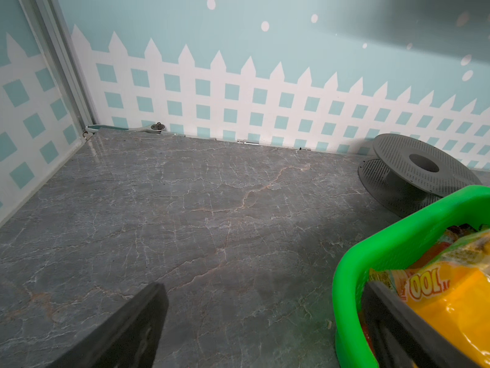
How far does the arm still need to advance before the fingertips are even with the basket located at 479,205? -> 18.0 cm.
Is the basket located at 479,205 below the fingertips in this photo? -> No.
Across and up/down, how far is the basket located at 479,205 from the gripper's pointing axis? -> In gripper coordinates, pointing the fingers straight at the basket located at 479,205 calls for a shift of 30.9 cm right and 7.4 cm down.
